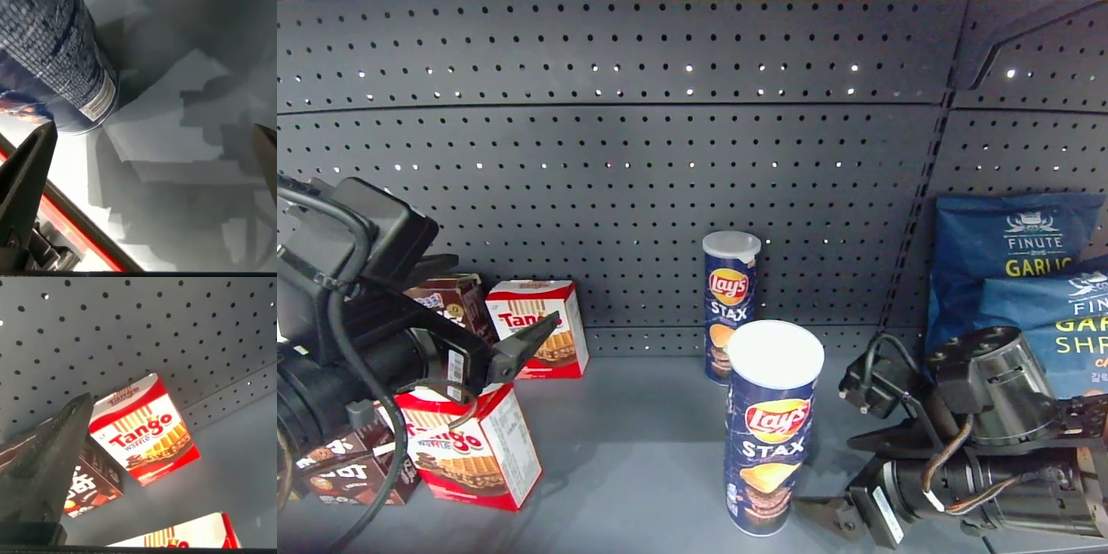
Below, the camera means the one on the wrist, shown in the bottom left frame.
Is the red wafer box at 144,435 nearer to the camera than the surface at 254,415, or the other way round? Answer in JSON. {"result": "red wafer box at 144,435"}
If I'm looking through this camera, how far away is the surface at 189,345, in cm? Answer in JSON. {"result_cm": 31}
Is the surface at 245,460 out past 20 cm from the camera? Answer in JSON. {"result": true}
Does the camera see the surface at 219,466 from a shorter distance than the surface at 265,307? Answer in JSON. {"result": false}
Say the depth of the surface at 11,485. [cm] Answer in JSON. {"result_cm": 8}
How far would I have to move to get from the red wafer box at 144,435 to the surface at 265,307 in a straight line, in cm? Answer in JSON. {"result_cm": 21}
